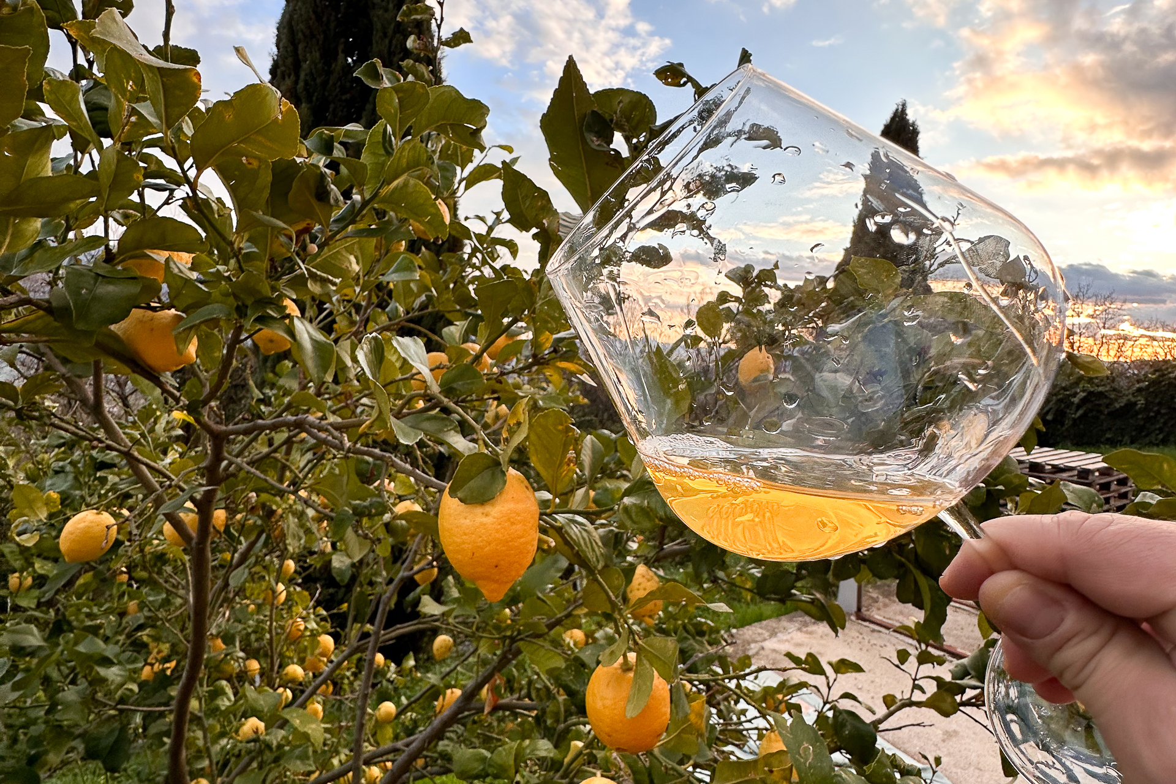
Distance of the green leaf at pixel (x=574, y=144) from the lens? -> About 54.9 centimeters.
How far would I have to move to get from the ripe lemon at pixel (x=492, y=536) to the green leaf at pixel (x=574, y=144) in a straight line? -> About 26.5 centimeters.
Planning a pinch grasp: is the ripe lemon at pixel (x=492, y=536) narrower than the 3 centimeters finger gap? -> No.
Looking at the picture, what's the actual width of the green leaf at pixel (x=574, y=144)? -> About 4.6 centimeters.
